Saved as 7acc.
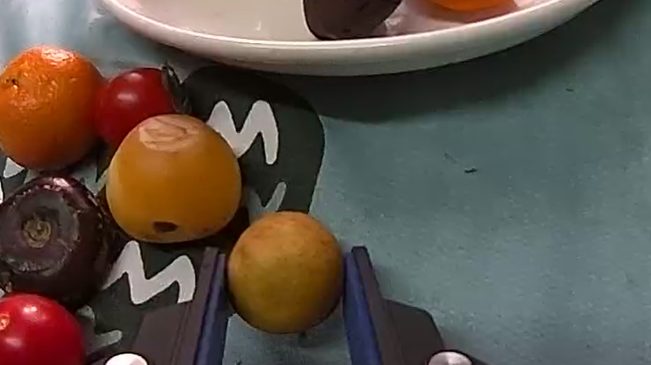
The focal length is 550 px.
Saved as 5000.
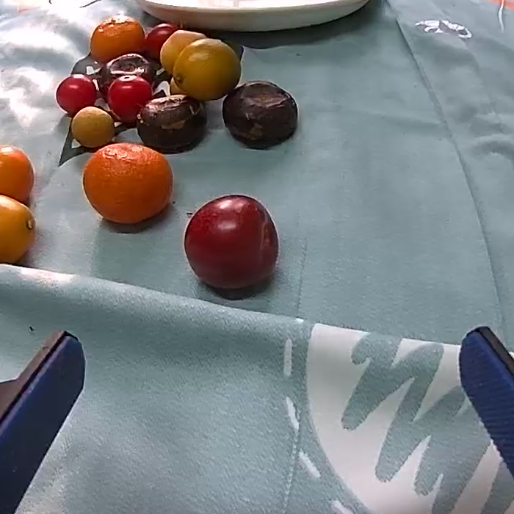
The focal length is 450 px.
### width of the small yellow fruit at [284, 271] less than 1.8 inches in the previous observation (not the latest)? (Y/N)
Y

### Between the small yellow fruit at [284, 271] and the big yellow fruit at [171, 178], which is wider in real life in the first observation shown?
big yellow fruit

